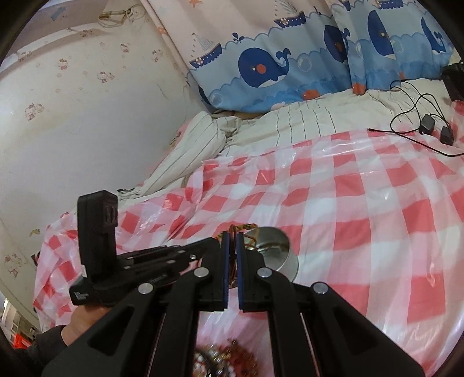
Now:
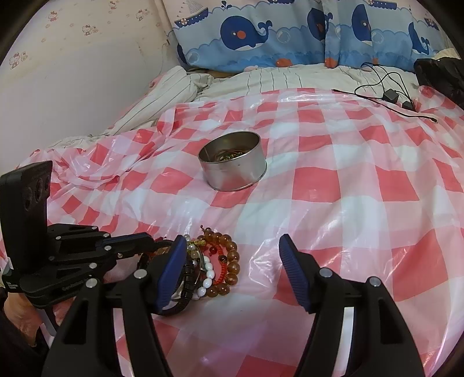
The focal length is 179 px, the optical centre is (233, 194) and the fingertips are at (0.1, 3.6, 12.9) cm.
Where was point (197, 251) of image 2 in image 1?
[224, 362]
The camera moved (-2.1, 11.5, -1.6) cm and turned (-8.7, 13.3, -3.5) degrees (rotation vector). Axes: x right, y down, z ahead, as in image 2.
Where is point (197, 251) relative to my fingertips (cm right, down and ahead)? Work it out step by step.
Same point in image 1: (224, 362)
Lens distortion: too large to triangulate
Estimated depth ≈ 17.1 cm
Right of the camera ≈ -3.5 cm
Down from the camera ≈ 5.8 cm
Offset = (right, down, depth) − fingertips = (-3.5, 5.8, 17.1) − (0.1, 3.6, 12.9) = (-3.6, 2.2, 4.2) cm
Would the fingertips close on that exact spot? no
